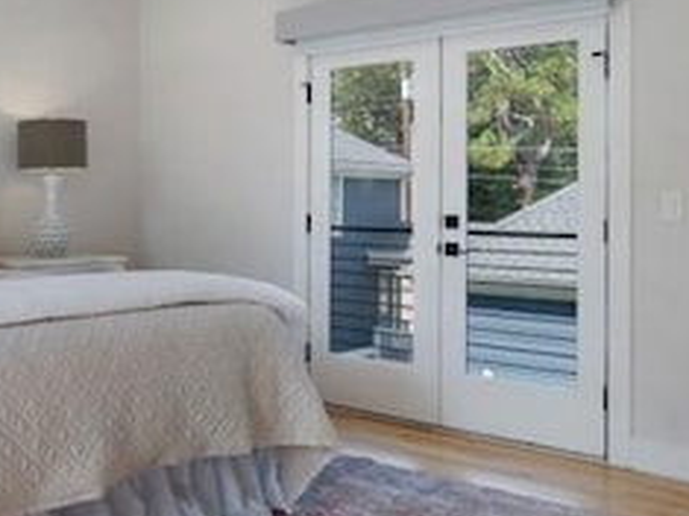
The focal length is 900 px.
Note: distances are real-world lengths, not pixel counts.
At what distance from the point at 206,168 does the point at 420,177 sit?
1.35 metres

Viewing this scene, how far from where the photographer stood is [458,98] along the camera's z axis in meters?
4.40

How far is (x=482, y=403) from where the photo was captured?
4444mm

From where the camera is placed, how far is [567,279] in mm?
4232

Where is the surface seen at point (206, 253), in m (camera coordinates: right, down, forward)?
(-0.82, -0.03, 5.25)

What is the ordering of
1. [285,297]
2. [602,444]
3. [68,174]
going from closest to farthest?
[285,297], [602,444], [68,174]

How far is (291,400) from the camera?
116 inches

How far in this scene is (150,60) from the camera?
5421mm

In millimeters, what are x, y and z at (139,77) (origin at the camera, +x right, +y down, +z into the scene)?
(-1285, -1138, 5466)

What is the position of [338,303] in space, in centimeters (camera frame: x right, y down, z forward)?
(-6, 23, 486)

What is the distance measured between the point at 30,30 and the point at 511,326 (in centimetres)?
293

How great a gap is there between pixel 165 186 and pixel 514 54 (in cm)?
218

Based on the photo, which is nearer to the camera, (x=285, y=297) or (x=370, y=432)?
(x=285, y=297)

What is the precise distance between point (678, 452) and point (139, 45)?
3.58 meters

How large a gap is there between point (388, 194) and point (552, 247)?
821 mm

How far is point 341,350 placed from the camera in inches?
192

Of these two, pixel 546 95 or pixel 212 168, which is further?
pixel 212 168

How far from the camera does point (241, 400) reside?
9.27ft

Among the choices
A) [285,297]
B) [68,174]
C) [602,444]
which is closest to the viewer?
[285,297]

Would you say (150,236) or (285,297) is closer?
(285,297)

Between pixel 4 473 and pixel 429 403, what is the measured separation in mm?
2795

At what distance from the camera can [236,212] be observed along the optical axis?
514 cm

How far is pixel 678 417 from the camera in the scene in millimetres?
4025
